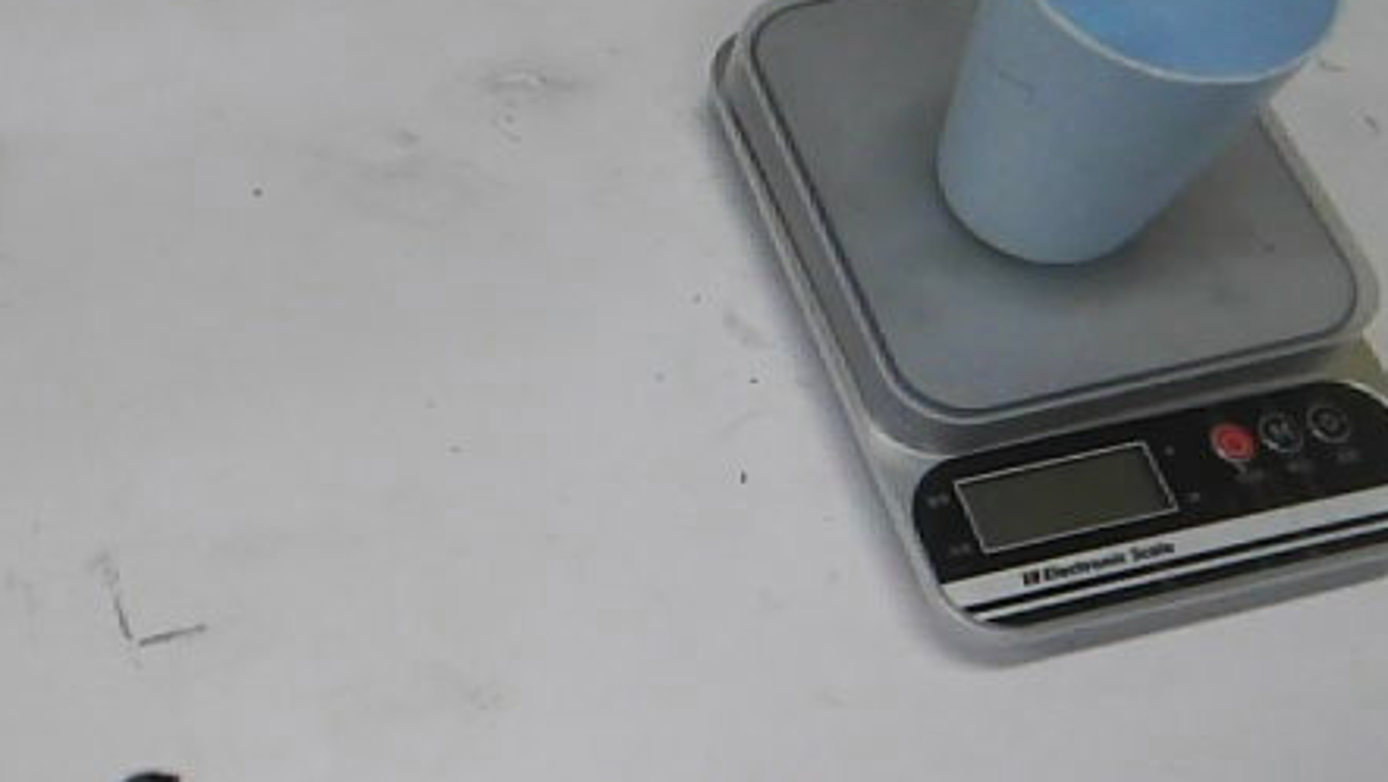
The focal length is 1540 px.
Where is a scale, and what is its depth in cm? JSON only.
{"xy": [1157, 434], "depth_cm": 40.6}
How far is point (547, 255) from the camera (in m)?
0.446
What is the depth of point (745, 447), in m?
0.421
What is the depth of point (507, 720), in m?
0.381
